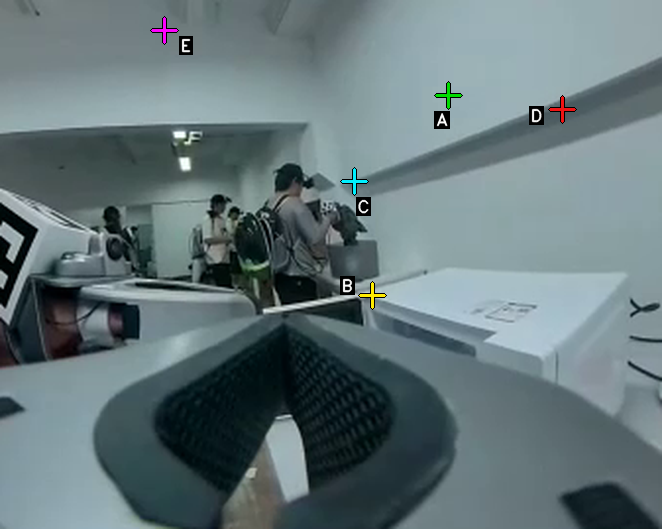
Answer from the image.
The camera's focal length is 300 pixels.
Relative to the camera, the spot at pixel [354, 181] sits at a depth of 8 ft.
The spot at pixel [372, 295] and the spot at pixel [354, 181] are 7 ft apart.
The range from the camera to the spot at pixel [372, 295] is 2 ft.
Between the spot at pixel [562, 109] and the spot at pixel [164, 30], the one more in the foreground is the spot at pixel [562, 109].
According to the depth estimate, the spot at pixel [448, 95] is 5 ft from the camera.
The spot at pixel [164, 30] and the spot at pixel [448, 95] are 8 ft apart.
